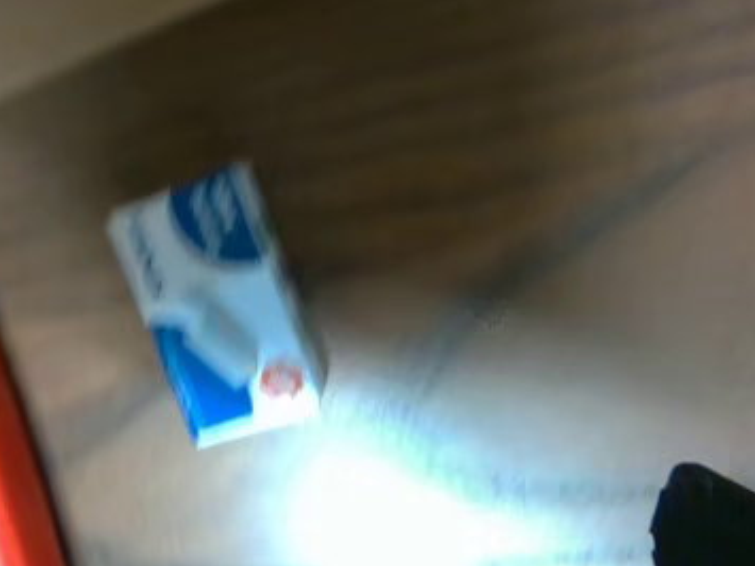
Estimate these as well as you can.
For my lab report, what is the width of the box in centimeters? 3.1
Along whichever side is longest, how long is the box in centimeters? 5.3
